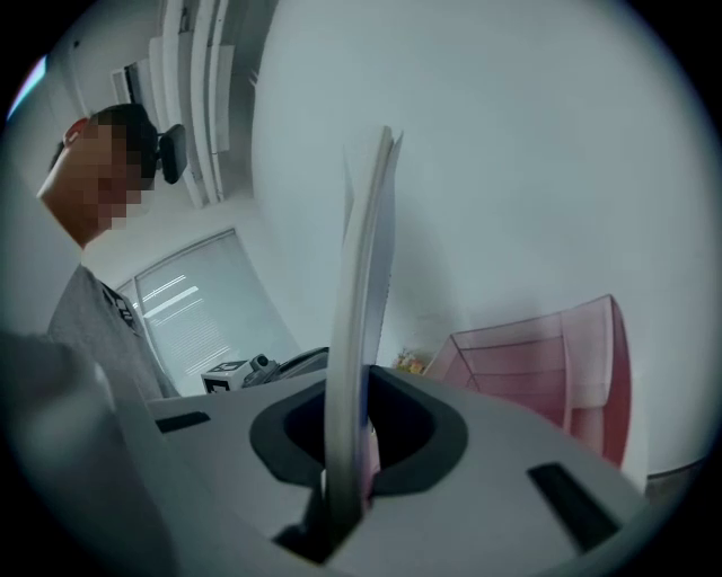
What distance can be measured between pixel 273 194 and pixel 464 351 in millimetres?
1131

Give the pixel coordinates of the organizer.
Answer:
(540, 361)

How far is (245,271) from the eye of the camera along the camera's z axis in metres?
1.188

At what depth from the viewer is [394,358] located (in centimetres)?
71.6

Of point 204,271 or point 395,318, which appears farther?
point 204,271

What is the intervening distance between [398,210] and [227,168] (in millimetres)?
1784

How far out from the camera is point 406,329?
56.8cm

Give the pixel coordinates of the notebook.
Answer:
(368, 259)

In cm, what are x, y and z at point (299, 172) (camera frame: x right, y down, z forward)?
(-25.1, -45.3, 59.1)

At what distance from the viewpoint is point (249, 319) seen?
3.732ft

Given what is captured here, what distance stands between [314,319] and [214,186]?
1304 millimetres

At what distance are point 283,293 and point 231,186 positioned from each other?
3.677ft

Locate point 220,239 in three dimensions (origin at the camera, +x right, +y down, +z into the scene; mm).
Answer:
(-1146, -373, 1125)

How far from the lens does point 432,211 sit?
13.01 inches

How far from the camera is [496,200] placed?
0.230m

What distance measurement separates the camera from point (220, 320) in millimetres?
1035

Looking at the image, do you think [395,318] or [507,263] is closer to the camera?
[507,263]

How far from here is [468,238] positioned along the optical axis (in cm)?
30.3
